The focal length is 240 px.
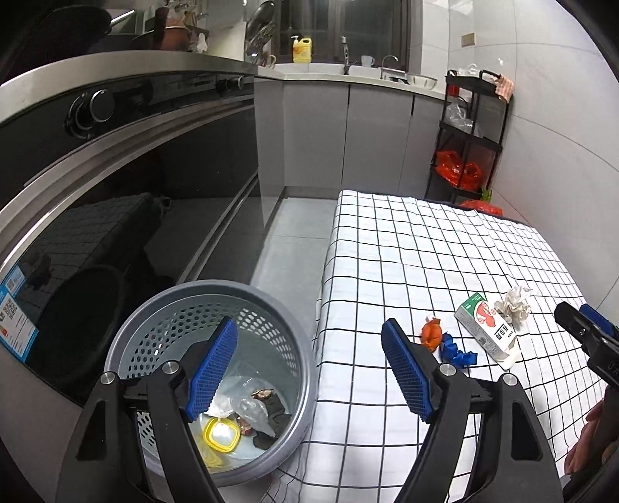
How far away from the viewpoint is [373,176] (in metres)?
1.320

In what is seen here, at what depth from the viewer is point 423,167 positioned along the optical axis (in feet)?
4.022

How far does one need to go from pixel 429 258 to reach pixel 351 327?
0.216m

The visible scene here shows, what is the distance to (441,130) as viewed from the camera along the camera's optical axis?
1.024 metres

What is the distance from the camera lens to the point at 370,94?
1.007 m

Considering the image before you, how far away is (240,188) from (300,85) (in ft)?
2.583

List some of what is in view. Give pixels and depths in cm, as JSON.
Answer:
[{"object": "checked table", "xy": [406, 247], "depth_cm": 41.5}, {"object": "grey perforated bin", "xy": [166, 313], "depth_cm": 29.5}]

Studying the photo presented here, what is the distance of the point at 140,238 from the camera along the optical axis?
290mm

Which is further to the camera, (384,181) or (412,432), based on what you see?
(384,181)

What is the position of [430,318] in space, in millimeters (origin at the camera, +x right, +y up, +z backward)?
(170, -84, -296)

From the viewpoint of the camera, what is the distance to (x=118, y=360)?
0.211m

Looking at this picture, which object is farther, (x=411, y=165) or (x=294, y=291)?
(x=411, y=165)

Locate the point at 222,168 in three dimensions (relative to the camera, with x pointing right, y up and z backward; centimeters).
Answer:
(-22.4, 23.3, -54.8)

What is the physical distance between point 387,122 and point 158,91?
1183 millimetres

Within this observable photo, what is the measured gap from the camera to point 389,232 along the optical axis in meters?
0.451

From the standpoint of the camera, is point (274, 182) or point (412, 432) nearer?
point (412, 432)

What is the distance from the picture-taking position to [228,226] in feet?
2.101

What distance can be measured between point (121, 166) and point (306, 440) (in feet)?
1.293
